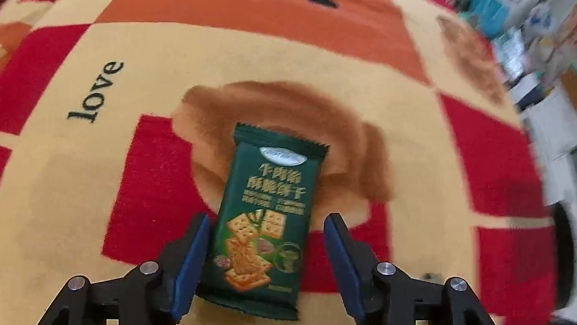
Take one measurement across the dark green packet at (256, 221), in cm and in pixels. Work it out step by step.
Real size ≈ 4.3 cm
Edge pixels: (218, 212), (307, 233)
Size in the image = √((307 - 218)² + (233 - 212)²) = 91 px
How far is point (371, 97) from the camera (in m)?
0.18
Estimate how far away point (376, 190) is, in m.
0.15
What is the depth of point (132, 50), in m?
0.17
